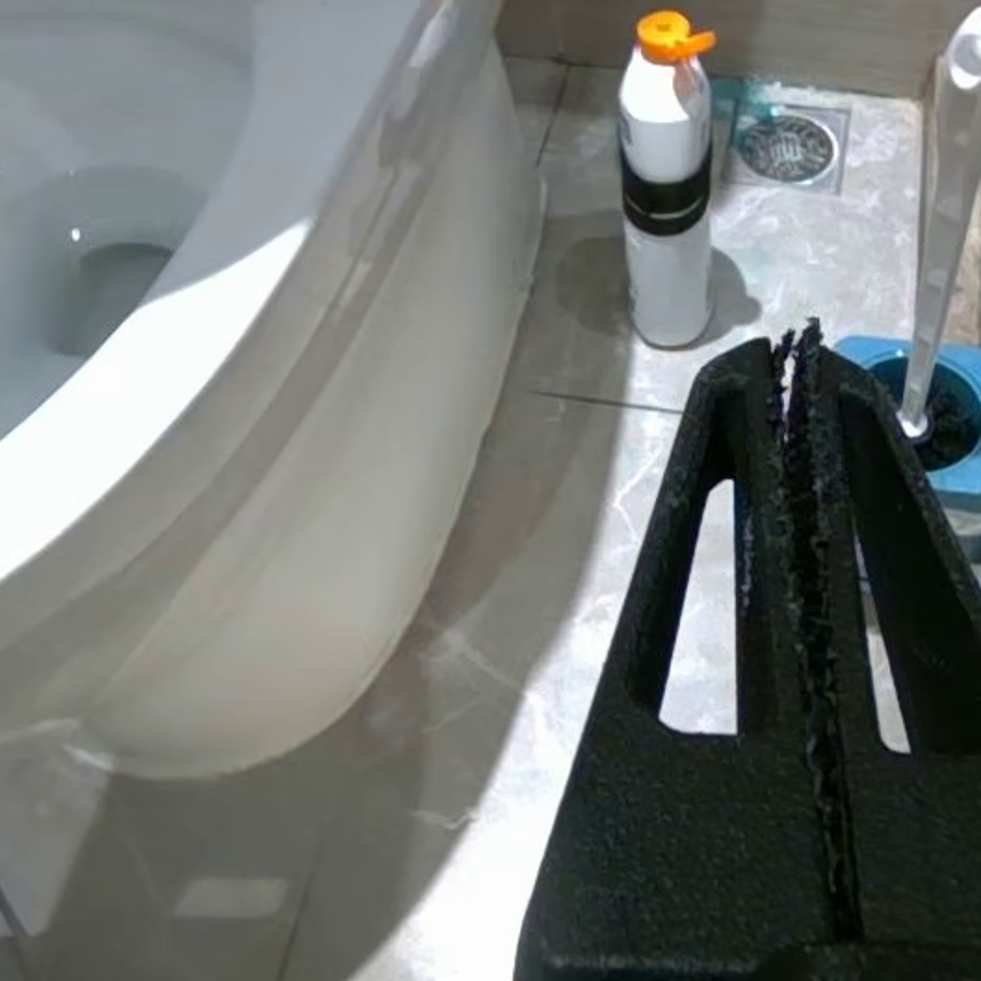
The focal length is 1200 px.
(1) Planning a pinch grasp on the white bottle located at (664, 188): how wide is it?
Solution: 5.5 centimeters
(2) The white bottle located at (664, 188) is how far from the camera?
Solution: 69.9 centimeters
